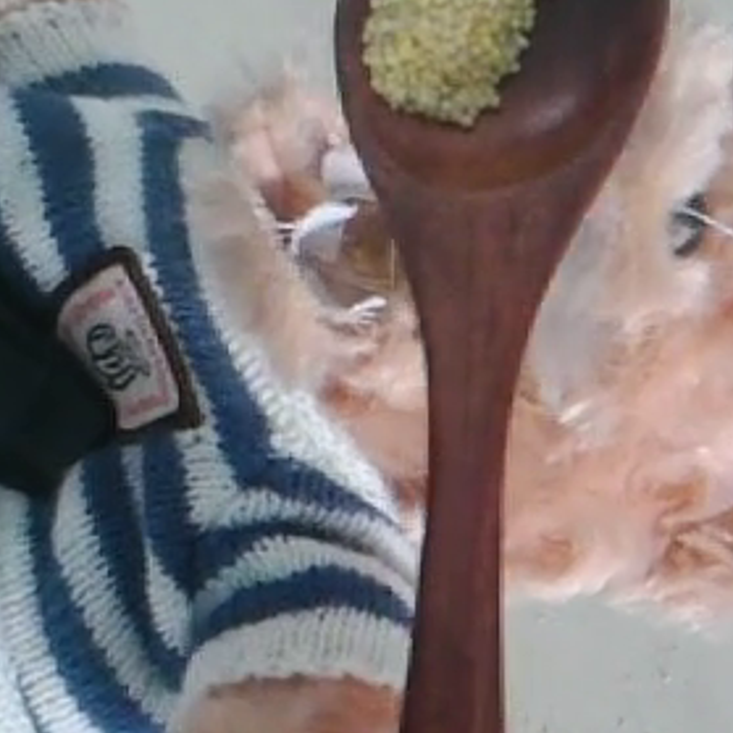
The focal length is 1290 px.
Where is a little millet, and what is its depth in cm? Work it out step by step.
Location: (447, 24)
Edges: (372, 6), (526, 48)
Apparent size = √((526 − 372)² + (48 − 6)²) = 160 px
True size ≈ 1.7 cm
Distance from the camera = focal length × true size ÷ apparent size = 1290 × 1.7 ÷ 160 = 13.7 cm
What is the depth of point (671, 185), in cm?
19.2
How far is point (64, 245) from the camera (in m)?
0.220
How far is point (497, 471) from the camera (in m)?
0.117
